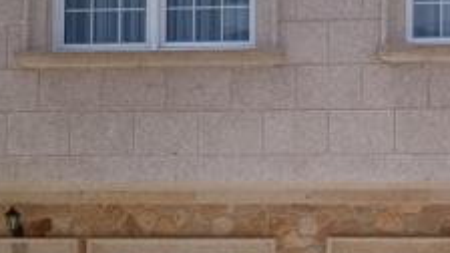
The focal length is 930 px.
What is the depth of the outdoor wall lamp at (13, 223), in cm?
964.8
